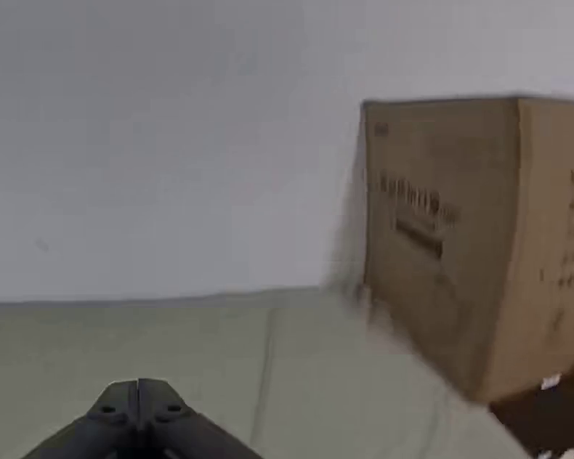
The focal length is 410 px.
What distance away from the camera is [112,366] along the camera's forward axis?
2.494 ft

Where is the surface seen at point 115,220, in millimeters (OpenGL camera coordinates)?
(-458, 24, -1044)

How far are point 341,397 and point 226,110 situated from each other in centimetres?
73.6

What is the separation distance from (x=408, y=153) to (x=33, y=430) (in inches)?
36.45

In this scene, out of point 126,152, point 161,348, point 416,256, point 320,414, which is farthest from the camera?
point 126,152

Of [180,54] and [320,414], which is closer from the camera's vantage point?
[320,414]

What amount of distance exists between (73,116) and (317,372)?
0.862m

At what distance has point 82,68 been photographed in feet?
3.036

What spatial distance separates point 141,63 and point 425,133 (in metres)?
0.707

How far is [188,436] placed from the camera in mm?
82

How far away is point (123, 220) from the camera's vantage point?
104.9 centimetres

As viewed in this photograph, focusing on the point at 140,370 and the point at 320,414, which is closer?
the point at 320,414

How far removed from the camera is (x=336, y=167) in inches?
45.49

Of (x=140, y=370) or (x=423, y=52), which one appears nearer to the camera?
(x=140, y=370)

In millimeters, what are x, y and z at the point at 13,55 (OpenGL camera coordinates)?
(-700, 483, -863)

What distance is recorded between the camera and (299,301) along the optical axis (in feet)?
3.631

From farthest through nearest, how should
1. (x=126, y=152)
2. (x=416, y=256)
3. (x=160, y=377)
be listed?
(x=126, y=152)
(x=416, y=256)
(x=160, y=377)

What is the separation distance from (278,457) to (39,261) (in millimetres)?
868

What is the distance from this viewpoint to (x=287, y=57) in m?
1.050

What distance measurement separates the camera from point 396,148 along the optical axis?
97.4 cm

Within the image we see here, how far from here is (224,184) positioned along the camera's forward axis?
1.093 meters

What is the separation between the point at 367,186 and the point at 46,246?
0.931 m

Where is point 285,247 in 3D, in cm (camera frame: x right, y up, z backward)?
(-0.2, -5.0, -117.5)
